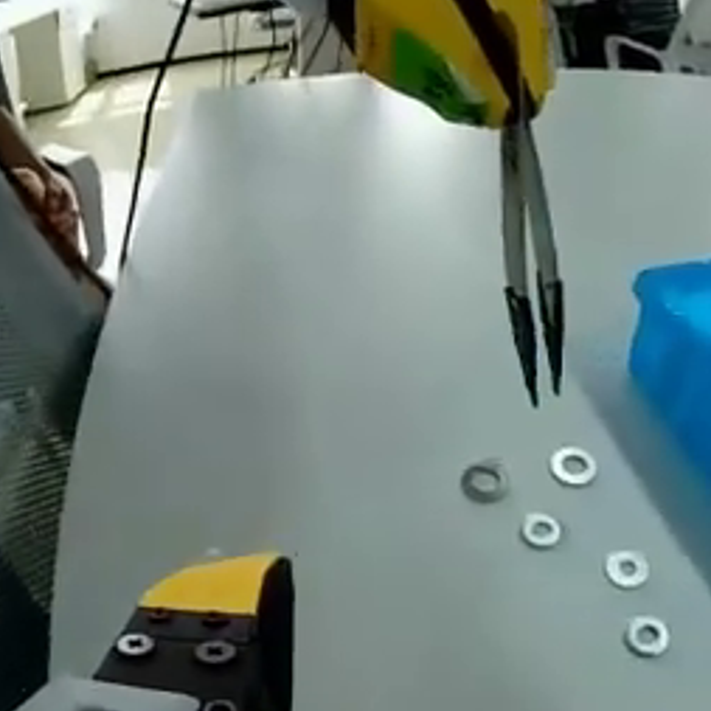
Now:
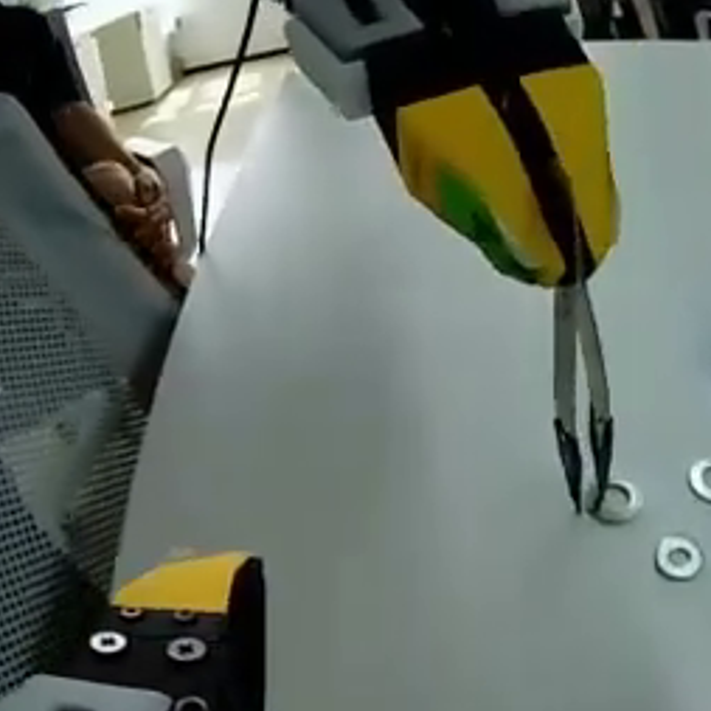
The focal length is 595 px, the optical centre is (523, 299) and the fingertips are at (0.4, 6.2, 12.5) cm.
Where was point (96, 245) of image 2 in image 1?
[30, 253]
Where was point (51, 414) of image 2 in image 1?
out of view
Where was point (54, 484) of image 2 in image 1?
out of view
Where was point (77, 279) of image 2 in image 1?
[11, 287]
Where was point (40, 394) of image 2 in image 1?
out of view
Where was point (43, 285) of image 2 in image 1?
out of view
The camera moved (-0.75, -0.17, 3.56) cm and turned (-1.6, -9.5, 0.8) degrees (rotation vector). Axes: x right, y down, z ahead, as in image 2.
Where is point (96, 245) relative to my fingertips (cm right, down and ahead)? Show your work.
Same point in image 1: (30, 253)
Lens distortion: too large to triangulate
Depth by eye ≈ 23.9 cm
Right of the camera ≈ -21.2 cm
Down from the camera ≈ -2.7 cm
Offset = (right, down, depth) - fingertips = (-21.2, -2.7, 23.9) - (0.4, 6.2, 12.5) = (-21.6, -8.9, 11.4) cm
If I closed now, would that point be between the fingertips? no
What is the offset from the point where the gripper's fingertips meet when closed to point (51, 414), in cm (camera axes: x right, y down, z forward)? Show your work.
Same point in image 1: out of view, so can't triangulate
Depth by eye ≈ 18.5 cm
Right of the camera ≈ -19.5 cm
Down from the camera ≈ 4.8 cm
Offset = (right, down, depth) - fingertips = (-19.5, 4.8, 18.5) - (0.4, 6.2, 12.5) = (-19.9, -1.4, 6.0) cm
If I closed now, would that point be between the fingertips? no
